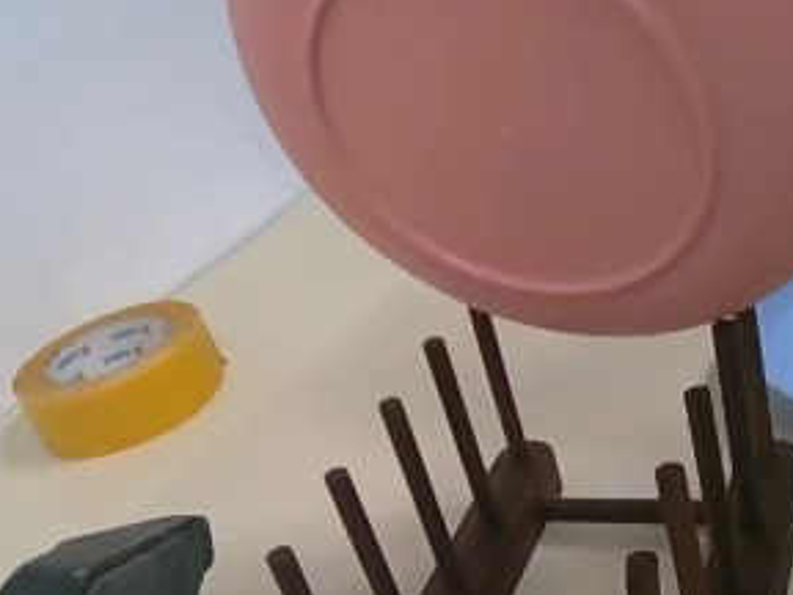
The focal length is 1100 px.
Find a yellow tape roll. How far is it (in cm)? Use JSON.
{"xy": [128, 376], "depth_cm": 56.0}
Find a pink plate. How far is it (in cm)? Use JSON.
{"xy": [568, 42], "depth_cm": 23.0}
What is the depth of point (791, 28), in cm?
21.8
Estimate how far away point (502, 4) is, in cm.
22.9
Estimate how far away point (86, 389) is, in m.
0.56
